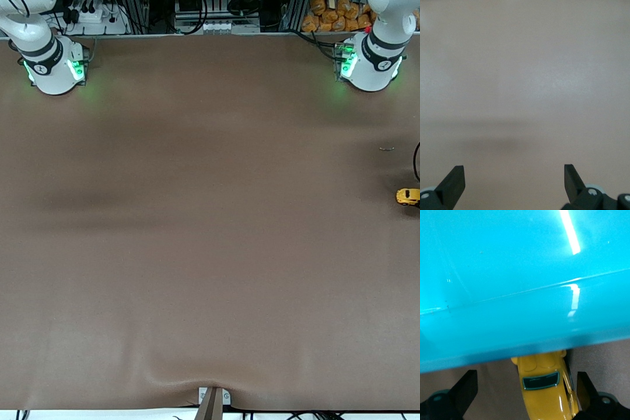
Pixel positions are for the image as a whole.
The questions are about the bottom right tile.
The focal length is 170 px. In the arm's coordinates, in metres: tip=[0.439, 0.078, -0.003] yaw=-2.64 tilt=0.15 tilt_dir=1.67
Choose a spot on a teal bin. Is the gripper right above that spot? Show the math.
Teal bin: pixel (528, 276)
Where the gripper would land: (527, 380)
Offset right in the picture: about 0.004 m
Offset up in the picture: about 0.098 m
Picture right, in the arm's axes = (cos(yaw), sin(yaw)) = (cos(-2.64), sin(-2.64)) = (-0.877, -0.481)
Picture up, in the arm's axes = (-sin(yaw), cos(yaw)) = (0.481, -0.877)
Move = offset right * picture right + offset up * picture up = 0.004 * (-0.877, -0.481) + 0.098 * (0.481, -0.877) = (0.044, -0.088) m
Target = tip + move = (0.439, 0.078) + (0.044, -0.088) = (0.483, -0.010) m
Length of the move = sqrt(0.044^2 + (-0.088)^2) = 0.098 m
Lined up (within 0.02 m)? 0.098 >= 0.02, so no
